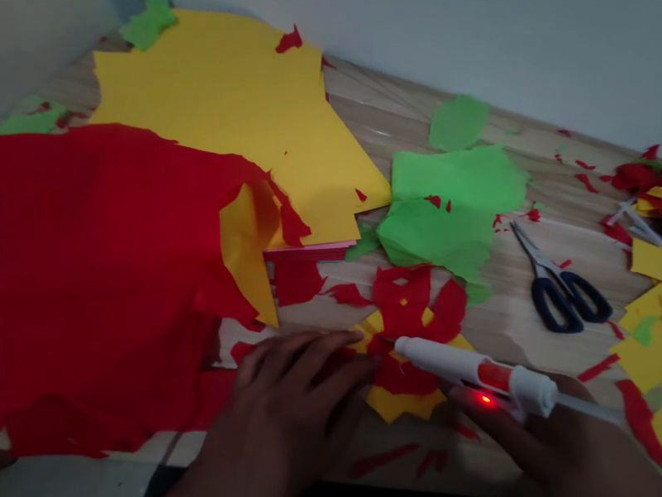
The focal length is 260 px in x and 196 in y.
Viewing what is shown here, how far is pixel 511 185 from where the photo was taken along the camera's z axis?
0.944ft

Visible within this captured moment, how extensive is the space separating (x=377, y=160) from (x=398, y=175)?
0.167ft

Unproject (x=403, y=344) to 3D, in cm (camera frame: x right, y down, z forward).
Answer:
(5.6, 9.8, 19.3)

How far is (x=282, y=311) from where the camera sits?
9.30 inches

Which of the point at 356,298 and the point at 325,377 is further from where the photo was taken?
the point at 356,298

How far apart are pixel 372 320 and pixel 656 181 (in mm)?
498

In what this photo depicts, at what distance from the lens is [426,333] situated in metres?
0.228

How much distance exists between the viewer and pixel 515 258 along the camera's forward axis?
0.277 m

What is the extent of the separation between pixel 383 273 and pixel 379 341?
82mm

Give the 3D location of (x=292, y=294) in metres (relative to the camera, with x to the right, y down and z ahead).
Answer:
(-0.033, 0.056, 0.241)

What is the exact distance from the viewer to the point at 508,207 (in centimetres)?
28.7

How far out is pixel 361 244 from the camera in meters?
0.261

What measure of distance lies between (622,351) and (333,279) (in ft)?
1.098

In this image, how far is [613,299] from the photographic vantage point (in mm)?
266

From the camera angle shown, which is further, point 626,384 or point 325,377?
point 626,384

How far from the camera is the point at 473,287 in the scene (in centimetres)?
24.7

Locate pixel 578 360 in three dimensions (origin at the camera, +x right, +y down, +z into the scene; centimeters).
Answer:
(25.7, 15.6, 23.8)

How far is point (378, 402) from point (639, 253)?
0.399 meters

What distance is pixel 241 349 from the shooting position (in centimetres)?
21.9

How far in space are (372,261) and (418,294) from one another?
6.3 centimetres
